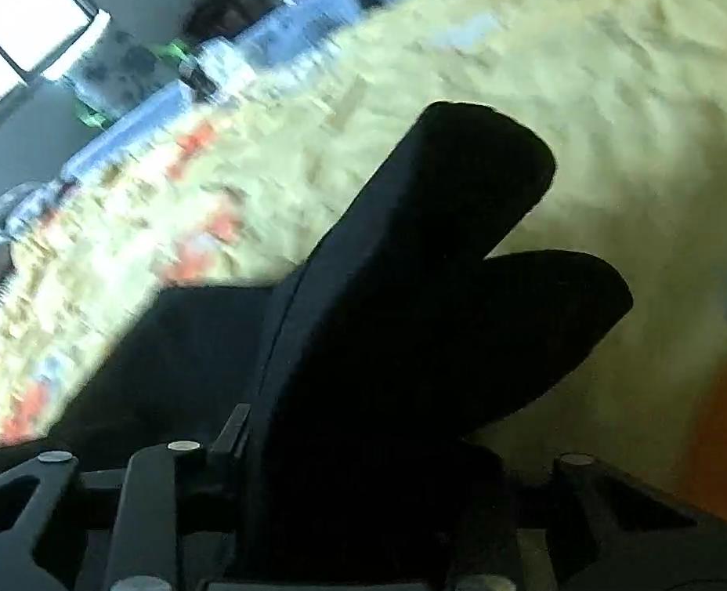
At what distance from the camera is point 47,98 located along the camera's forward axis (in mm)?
2300

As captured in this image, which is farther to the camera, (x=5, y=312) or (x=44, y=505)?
(x=5, y=312)

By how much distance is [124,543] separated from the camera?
0.064 metres

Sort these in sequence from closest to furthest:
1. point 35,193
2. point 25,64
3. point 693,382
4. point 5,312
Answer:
point 693,382, point 5,312, point 35,193, point 25,64

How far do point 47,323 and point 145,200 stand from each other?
0.201 metres

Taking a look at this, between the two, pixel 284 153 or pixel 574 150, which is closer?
pixel 574 150

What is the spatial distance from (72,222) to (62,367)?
51.3cm

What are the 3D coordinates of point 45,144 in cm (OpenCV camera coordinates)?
(-140.9, -67.3, 228.3)

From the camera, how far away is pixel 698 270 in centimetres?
16.6

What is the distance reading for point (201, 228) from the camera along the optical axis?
1.613ft

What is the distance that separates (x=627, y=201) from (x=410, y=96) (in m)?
0.232

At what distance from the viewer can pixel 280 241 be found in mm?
374

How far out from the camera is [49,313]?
2.094 ft

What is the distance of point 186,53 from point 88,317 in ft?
6.894

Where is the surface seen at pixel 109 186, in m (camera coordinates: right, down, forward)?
(-0.435, -0.188, 0.930)

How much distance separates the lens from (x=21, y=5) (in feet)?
7.288

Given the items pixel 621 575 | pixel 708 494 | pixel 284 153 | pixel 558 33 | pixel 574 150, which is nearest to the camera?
pixel 621 575

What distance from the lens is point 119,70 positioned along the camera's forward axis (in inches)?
89.53

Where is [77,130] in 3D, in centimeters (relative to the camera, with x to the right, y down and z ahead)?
(-130.0, -75.4, 237.9)

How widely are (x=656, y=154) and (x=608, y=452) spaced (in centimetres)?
12.8

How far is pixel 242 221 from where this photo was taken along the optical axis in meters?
0.441

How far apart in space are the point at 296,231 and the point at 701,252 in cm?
25.4

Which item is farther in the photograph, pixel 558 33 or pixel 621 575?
pixel 558 33
